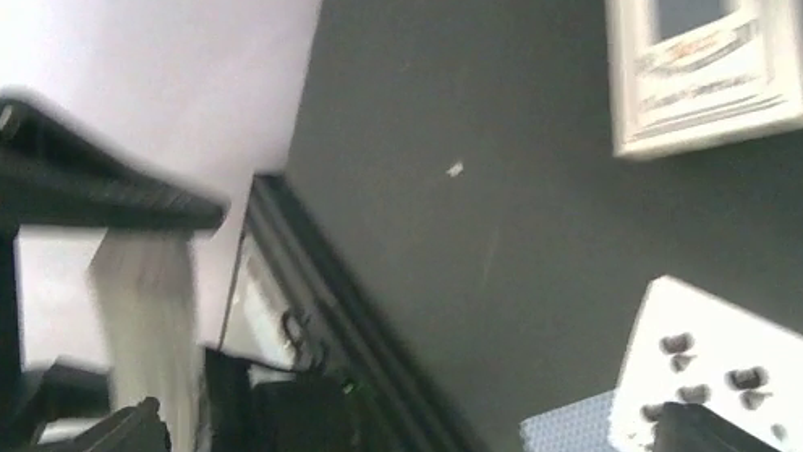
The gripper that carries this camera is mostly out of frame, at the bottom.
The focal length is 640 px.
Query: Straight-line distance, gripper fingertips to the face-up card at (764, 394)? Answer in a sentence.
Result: The distance from the fingertips to the face-up card at (764, 394) is 6.0 inches.
